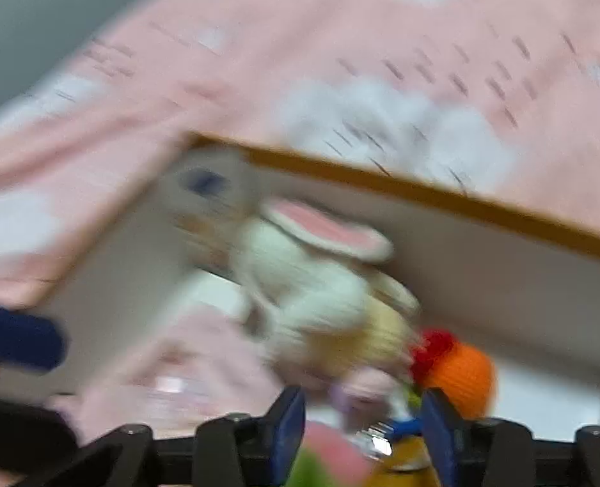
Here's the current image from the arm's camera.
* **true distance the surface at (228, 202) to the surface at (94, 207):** 15 cm
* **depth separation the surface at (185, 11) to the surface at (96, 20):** 72 cm
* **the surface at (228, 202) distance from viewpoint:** 30 cm
